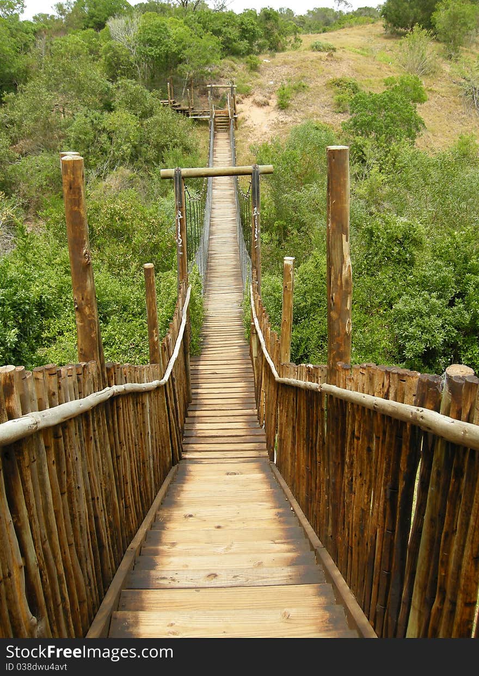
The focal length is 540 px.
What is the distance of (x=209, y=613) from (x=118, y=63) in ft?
91.5

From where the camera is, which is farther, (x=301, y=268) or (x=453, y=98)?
(x=453, y=98)

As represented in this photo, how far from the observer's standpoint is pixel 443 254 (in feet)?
31.5

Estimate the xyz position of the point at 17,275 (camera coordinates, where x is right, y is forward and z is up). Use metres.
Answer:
(-3.95, 9.59, 1.11)

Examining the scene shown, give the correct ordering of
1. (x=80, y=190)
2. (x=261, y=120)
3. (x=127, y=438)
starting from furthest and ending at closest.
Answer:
(x=261, y=120)
(x=127, y=438)
(x=80, y=190)

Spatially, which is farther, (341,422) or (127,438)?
(127,438)

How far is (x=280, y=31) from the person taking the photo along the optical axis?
33656 millimetres

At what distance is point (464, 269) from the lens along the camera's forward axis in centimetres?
941

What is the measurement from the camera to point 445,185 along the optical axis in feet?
44.6

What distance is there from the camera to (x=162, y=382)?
169 inches

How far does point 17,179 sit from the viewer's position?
18062mm

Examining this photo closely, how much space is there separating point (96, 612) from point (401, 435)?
1.45 m

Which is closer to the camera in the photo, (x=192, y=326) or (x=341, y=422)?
(x=341, y=422)

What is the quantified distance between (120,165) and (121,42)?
9.49 metres

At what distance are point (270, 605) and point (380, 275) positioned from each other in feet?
28.1

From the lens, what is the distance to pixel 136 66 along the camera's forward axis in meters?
25.3

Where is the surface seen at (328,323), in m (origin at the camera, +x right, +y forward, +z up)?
(0.46, 2.78, 0.08)

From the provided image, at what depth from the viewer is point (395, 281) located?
995 centimetres

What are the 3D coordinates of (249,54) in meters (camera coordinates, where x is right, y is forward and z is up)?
(0.55, 30.98, 16.33)

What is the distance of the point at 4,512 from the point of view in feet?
4.90

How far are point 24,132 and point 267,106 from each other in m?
12.1

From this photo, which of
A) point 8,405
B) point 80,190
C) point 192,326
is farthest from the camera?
point 192,326

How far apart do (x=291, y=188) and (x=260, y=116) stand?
33.6ft
